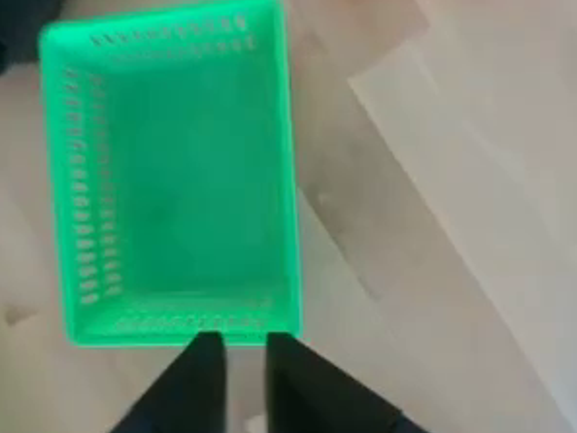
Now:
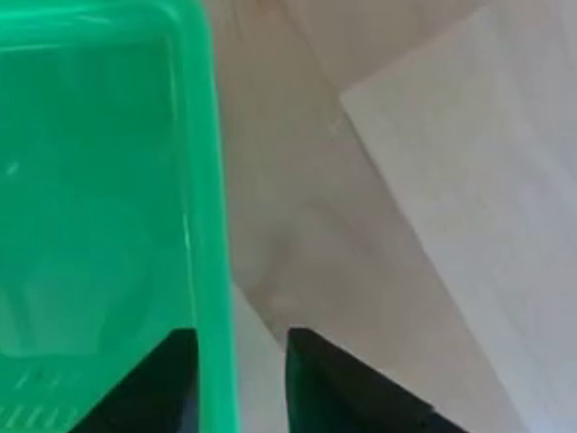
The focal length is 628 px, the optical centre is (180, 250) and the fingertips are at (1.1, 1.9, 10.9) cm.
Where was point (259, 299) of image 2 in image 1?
[311, 195]
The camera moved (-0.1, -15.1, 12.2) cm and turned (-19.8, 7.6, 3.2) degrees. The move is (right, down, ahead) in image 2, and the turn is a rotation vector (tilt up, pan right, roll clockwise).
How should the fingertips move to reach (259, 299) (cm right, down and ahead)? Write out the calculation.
In image 1: (311, 195)
Lens distortion: small
Without the rotation = (311, 195) rotated by (19.8, -7.6, -3.2) degrees = (224, -43)
Shift in y = -43 - 299 = -342 px
Pixels from centre = -43 - 250 = -293 px
Depth = (focal length * move down - pixels from centre * move ahead) / shift = (628 * (-15.1) - (-293) * 12.2) / (-342) = (-9482.8 - (-3574.6)) / (-342) = -5908.2 / (-342) = 17.3 cm
Right of the camera = (x - centre x) * depth / focal length = (259 - 180) * 17.3 / 628 = 2.2 cm
Down from the camera = (y - centre y) * depth / focal length = (299 - 250) * 17.3 / 628 = 1.3 cm
Offset = (right, down, depth) - fingertips = (2.2, 1.3, 17.3) - (1.1, 1.9, 10.9) = (1.1, -0.6, 6.4) cm
If I closed now, would that point be between the fingertips? no
